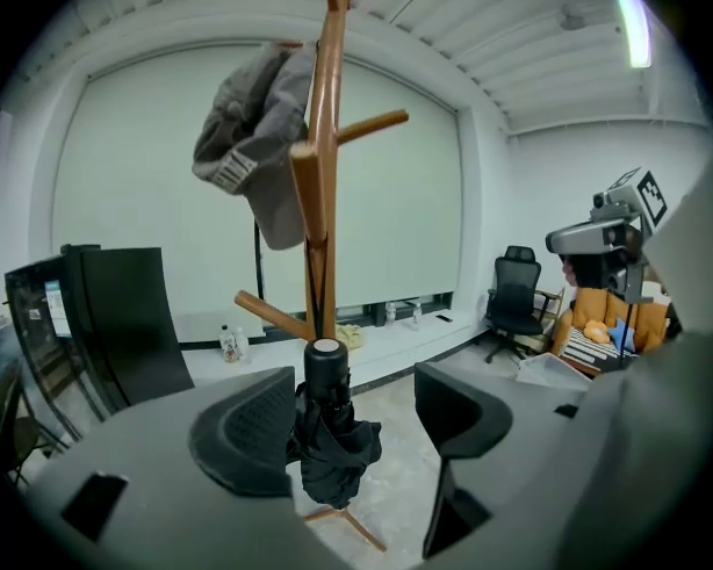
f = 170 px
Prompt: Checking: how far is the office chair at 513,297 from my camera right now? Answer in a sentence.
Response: Seen from the camera, the office chair at 513,297 lies at a depth of 1466 mm.

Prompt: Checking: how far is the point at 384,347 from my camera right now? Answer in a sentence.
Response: Seen from the camera, the point at 384,347 lies at a depth of 1189 mm.

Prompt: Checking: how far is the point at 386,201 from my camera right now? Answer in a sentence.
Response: Seen from the camera, the point at 386,201 lies at a depth of 1116 mm.

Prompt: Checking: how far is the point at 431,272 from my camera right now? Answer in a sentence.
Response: Seen from the camera, the point at 431,272 lies at a depth of 1420 mm.

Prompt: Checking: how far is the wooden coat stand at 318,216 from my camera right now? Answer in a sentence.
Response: Seen from the camera, the wooden coat stand at 318,216 lies at a depth of 122 mm.

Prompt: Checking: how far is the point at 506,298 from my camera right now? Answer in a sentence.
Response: Seen from the camera, the point at 506,298 lies at a depth of 1512 mm.

